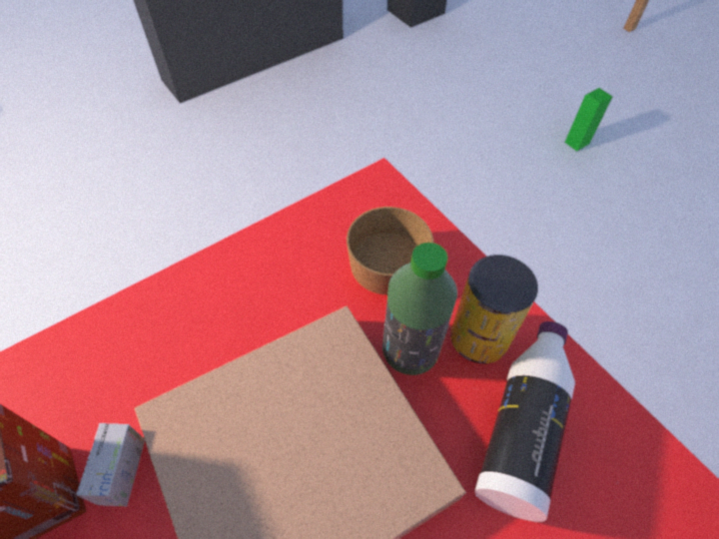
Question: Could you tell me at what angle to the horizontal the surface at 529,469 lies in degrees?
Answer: 6°

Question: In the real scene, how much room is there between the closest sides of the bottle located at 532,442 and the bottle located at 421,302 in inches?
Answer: 2.9 inches

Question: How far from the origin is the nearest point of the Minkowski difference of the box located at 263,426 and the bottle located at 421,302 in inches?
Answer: 0.5 inches

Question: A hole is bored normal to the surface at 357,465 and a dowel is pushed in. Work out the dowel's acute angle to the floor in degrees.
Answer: 90°

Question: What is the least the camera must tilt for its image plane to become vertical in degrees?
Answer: 56°

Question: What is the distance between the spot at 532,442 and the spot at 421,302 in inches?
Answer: 6.3 inches

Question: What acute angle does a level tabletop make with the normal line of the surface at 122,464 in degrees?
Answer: 1°

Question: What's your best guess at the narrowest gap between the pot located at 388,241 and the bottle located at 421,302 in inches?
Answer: 1.4 inches

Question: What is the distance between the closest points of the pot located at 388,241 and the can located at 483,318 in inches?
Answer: 2.4 inches

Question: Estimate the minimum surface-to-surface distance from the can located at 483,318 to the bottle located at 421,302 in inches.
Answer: 0.6 inches

